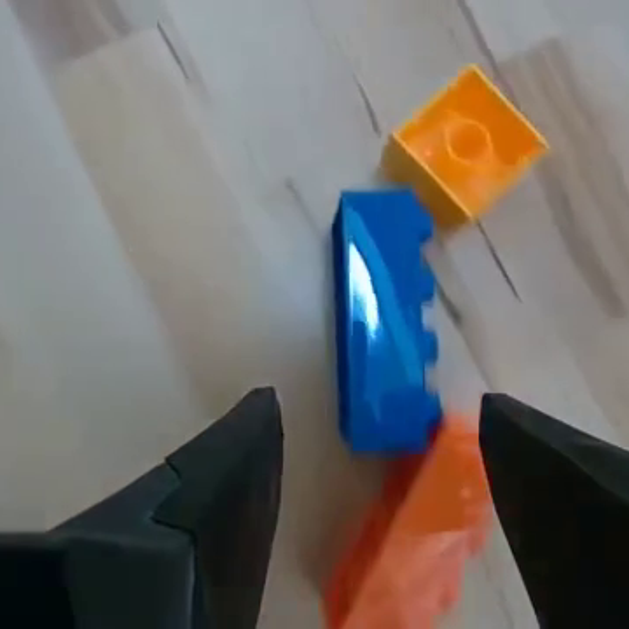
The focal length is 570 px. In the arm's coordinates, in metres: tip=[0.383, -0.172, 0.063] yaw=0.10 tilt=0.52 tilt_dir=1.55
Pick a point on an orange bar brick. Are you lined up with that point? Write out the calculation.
Orange bar brick: pixel (416, 521)
Where the gripper would land: (367, 412)
Error right in the picture ≈ 0.012 m
Error up in the picture ≈ -0.026 m
Picture right, in the arm's axes = (cos(yaw), sin(yaw)) = (cos(0.10), sin(0.10)) = (0.995, 0.100)
Picture up, in the arm's axes = (-sin(yaw), cos(yaw)) = (-0.100, 0.995)
Move = error right · picture right + error up · picture up = 0.012 · (0.995, 0.100) + (-0.026) · (-0.100, 0.995) = (0.015, -0.025) m
Goal = tip + move = (0.383, -0.172) + (0.015, -0.025) = (0.398, -0.197) m
Distance to move = √(0.015² + (-0.025)²) = 0.029 m
Lined up (within 0.02 m)? 0.029 ≥ 0.02, so no
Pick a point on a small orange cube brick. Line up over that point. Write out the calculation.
Small orange cube brick: pixel (467, 142)
Where the gripper would land: (367, 412)
Error right in the picture ≈ 0.031 m
Error up in the picture ≈ 0.075 m
Picture right, in the arm's axes = (cos(yaw), sin(yaw)) = (cos(0.10), sin(0.10)) = (0.995, 0.100)
Picture up, in the arm's axes = (-sin(yaw), cos(yaw)) = (-0.100, 0.995)
Move = error right · picture right + error up · picture up = 0.031 · (0.995, 0.100) + 0.075 · (-0.100, 0.995) = (0.023, 0.078) m
Goal = tip + move = (0.383, -0.172) + (0.023, 0.078) = (0.406, -0.094) m
Distance to move = √(0.023² + 0.078²) = 0.081 m
Lined up already (within 0.02 m)? 0.081 ≥ 0.02, so no
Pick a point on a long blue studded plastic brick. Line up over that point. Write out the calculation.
Long blue studded plastic brick: pixel (385, 332)
Where the gripper would land: (367, 412)
Error right in the picture ≈ 0.005 m
Error up in the picture ≈ 0.020 m
Picture right, in the arm's axes = (cos(yaw), sin(yaw)) = (cos(0.10), sin(0.10)) = (0.995, 0.100)
Picture up, in the arm's axes = (-sin(yaw), cos(yaw)) = (-0.100, 0.995)
Move = error right · picture right + error up · picture up = 0.005 · (0.995, 0.100) + 0.020 · (-0.100, 0.995) = (0.003, 0.020) m
Goal = tip + move = (0.383, -0.172) + (0.003, 0.020) = (0.386, -0.152) m
Distance to move = √(0.003² + 0.020²) = 0.02022 m
Lined up already (within 0.02 m)? 0.02022 ≥ 0.02, so no
